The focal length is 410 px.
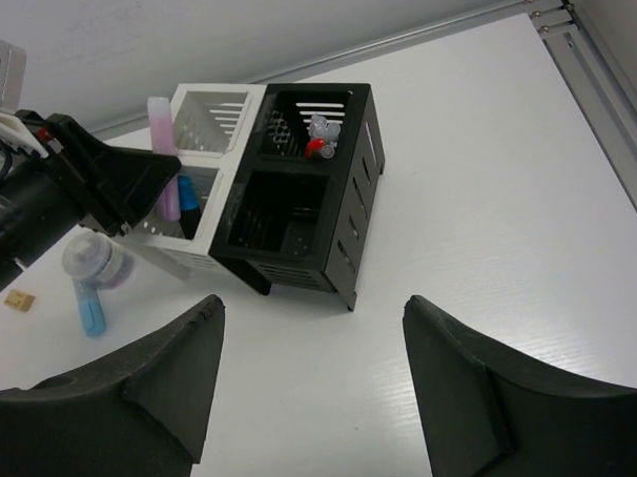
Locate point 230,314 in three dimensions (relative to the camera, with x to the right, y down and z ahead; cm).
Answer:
(-9.9, 8.6, 46.6)

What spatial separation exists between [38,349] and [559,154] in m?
0.656

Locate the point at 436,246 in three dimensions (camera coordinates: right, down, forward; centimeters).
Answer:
(12.5, 0.8, 43.8)

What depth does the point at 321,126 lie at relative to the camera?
1.137 ft

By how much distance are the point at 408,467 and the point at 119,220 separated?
325 mm

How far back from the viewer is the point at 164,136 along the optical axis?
376 mm

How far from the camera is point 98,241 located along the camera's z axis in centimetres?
49.8

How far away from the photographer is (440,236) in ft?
1.446

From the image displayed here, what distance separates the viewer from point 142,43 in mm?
585

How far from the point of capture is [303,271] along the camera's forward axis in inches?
13.75

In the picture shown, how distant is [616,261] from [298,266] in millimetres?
305

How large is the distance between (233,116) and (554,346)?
39.8cm

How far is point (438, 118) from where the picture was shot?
502 mm

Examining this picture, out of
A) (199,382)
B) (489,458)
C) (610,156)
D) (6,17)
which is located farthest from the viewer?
(6,17)

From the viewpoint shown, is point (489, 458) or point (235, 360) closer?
point (489, 458)

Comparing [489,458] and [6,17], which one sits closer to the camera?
[489,458]

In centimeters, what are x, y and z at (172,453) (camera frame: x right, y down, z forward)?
(-3.4, 5.0, 9.5)

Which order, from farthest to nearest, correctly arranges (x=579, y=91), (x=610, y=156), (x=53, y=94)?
1. (x=53, y=94)
2. (x=579, y=91)
3. (x=610, y=156)

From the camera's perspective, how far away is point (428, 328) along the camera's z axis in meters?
0.115

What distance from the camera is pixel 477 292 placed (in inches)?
16.09

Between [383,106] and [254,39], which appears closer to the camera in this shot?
[383,106]

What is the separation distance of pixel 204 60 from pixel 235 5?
0.101 m

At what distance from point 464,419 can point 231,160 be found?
340 millimetres
